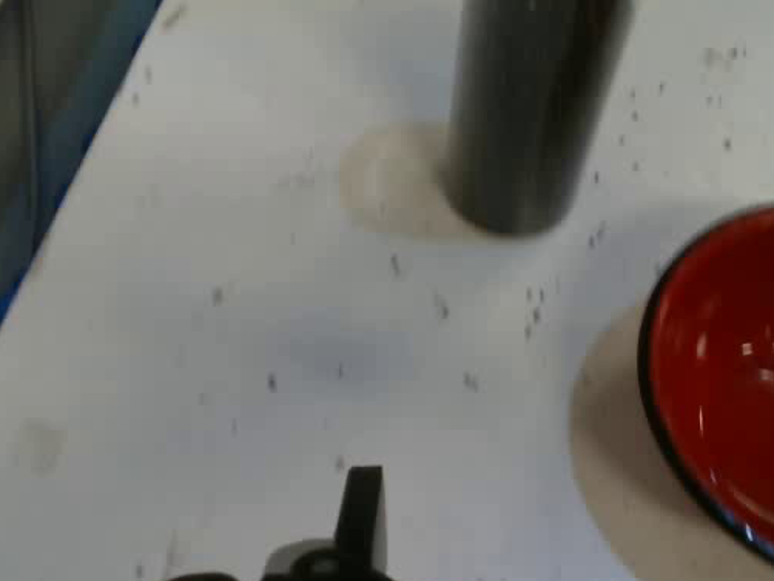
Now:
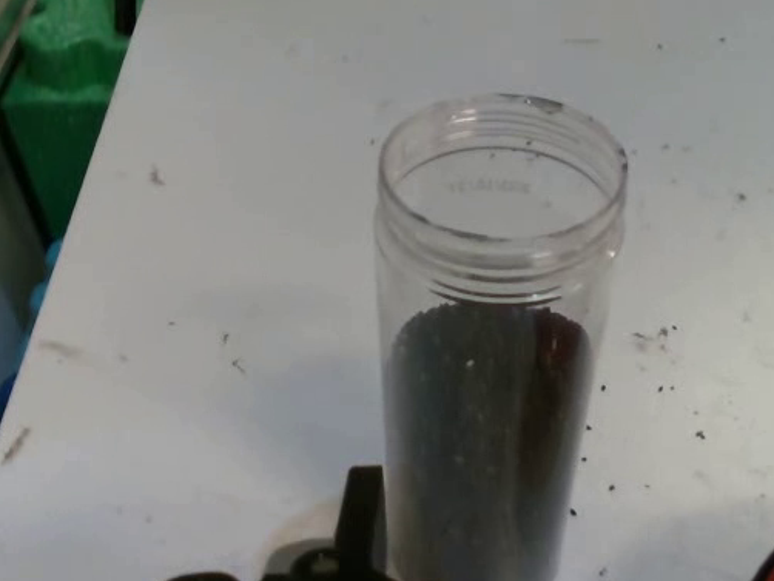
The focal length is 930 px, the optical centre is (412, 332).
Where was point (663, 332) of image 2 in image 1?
[731, 57]
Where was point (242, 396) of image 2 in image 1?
[358, 25]
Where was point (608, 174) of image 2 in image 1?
out of view
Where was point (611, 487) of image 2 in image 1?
[635, 169]
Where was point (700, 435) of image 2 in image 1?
[725, 148]
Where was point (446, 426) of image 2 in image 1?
[504, 54]
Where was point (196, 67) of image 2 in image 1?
out of view
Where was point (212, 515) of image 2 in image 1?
[315, 111]
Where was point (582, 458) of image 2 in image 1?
[620, 142]
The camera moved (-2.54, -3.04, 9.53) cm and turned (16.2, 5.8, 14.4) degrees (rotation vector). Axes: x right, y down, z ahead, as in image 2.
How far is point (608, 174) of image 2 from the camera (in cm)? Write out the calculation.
Same point in image 1: out of view, so can't triangulate
Estimated depth ~ 23.5 cm
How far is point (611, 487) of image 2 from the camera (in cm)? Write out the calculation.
Same point in image 1: (635, 169)
Lens distortion: small
With the camera's turn undone = (635, 169) rotated by (-16.2, -5.8, -14.4) degrees = (522, 395)
Parallax in y = 395 - 487 = -92 px
Pixels from centre = 395 - 332 = 63 px
Depth = (focal length * move down - pixels from centre * move ahead) / parallax = (930 * (-3.04) - 63 * 9.53) / (-92) = (-2827.2 - 600.39) / (-92) = -3427.59 / (-92) = 37.3 cm
